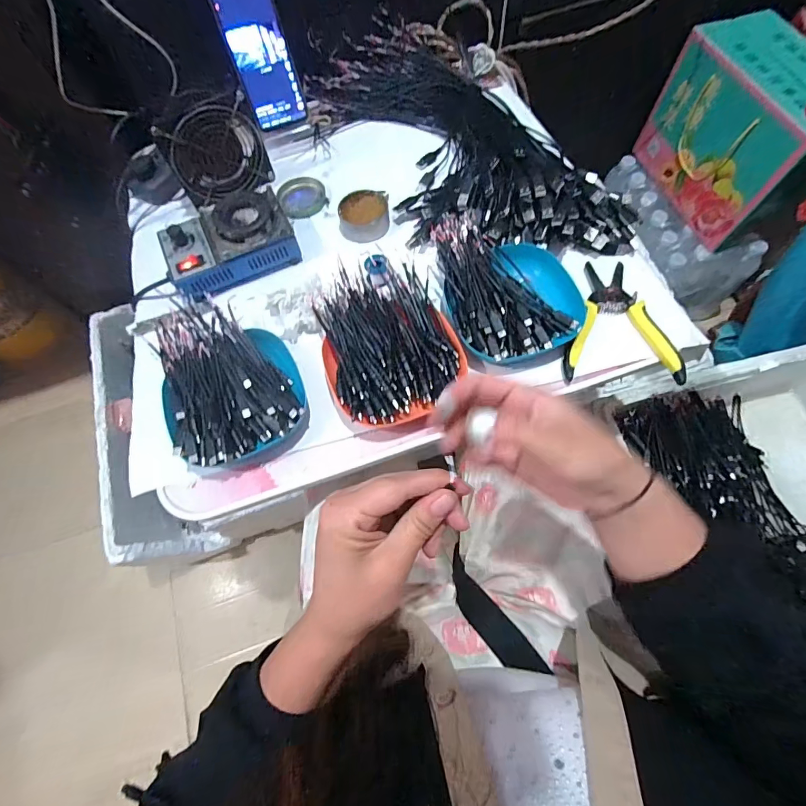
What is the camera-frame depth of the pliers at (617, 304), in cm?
45.1
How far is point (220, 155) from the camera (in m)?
0.498
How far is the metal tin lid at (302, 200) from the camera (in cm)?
56.6
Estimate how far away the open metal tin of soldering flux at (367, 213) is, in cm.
52.9
